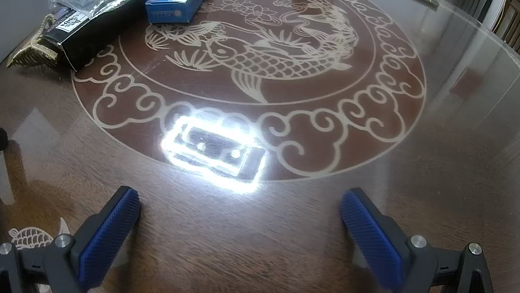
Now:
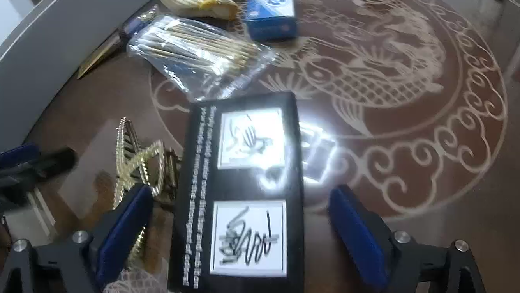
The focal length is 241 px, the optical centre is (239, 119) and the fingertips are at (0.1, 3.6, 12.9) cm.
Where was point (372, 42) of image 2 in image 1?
[282, 27]
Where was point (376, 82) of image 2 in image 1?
[279, 59]
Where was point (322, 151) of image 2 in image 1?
[214, 115]
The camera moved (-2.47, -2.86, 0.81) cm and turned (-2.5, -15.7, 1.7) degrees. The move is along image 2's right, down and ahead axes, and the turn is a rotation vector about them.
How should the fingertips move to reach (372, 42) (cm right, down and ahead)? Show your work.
Match in image 1: (282, 27)
Lens distortion: too large to triangulate
Depth: about 17.9 cm
Right of the camera: about 11.6 cm
Down from the camera: about -6.7 cm
From the fingertips = (right, down, depth) - fingertips = (11.6, -6.7, 17.9) - (0.1, 3.6, 12.9) = (11.5, -10.3, 5.0) cm
Between the fingers? no
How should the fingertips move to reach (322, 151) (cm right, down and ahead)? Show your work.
Match in image 1: (214, 115)
Lens distortion: small
Corrected for the turn = (214, 115) rotated by (2.5, 15.7, -1.7) degrees = (280, 104)
Disparity in y = 104 - 151 = -47 px
Pixels from centre = 104 - 119 = -15 px
Depth = (focal length * move down - pixels from centre * move ahead) / disparity = (241 * (-2.86) - (-15) * 0.81) / (-47) = (-689.26 - (-12.15)) / (-47) = -677.11 / (-47) = 14.4 cm
Right of the camera: about 5.2 cm
Down from the camera: about 2.0 cm
From the fingertips = (right, down, depth) - fingertips = (5.2, 2.0, 14.4) - (0.1, 3.6, 12.9) = (5.1, -1.6, 1.5) cm
Between the fingers? no
